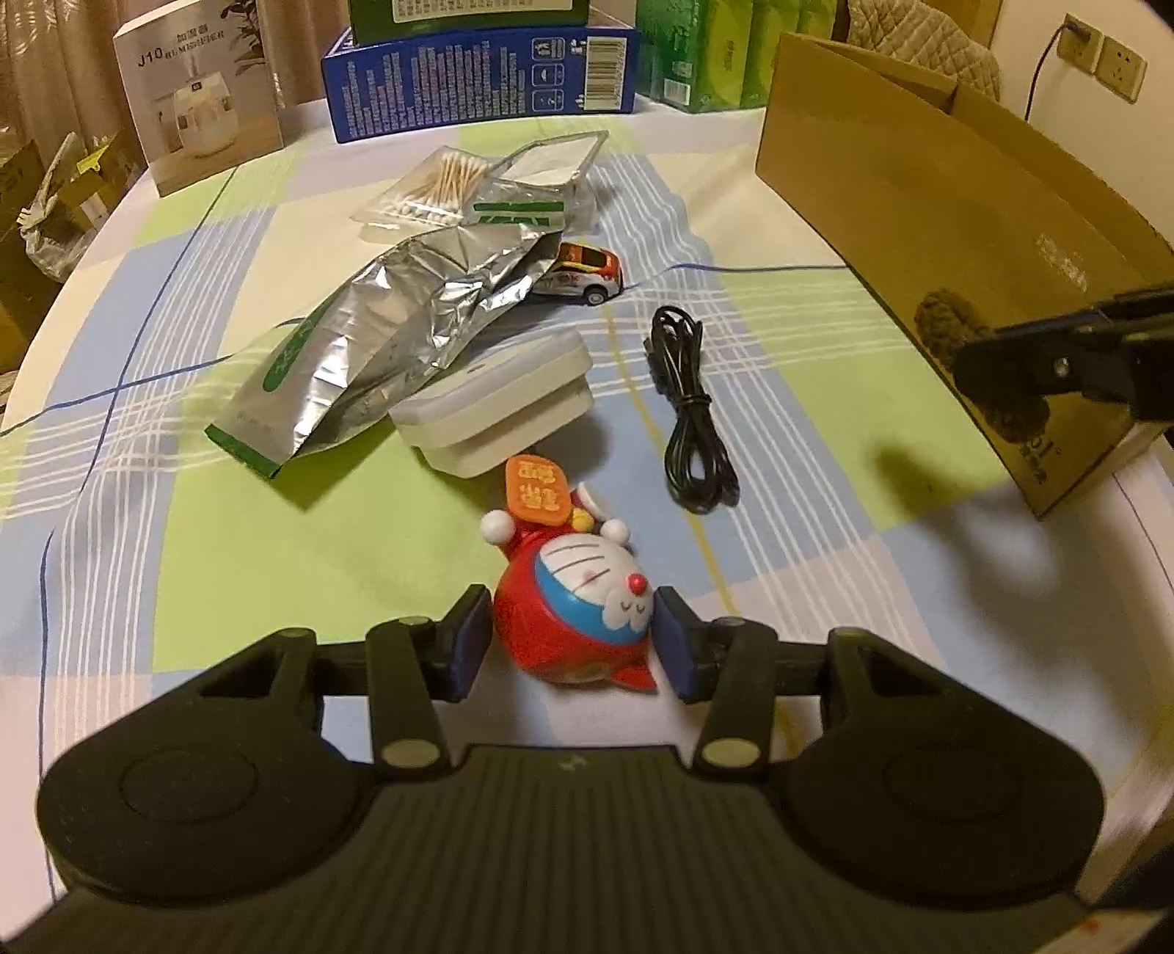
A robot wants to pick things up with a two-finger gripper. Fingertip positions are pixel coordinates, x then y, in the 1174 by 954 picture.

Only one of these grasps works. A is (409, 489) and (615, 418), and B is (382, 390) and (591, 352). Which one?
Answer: A

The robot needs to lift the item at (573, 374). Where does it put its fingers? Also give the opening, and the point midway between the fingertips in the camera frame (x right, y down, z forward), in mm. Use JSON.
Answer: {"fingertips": [[379, 456], [614, 425]], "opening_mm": 86, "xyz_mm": [-27, -9, 193]}

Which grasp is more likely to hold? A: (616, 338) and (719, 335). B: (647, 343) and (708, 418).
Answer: A

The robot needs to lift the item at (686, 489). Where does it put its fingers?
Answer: [[644, 410], [727, 409]]

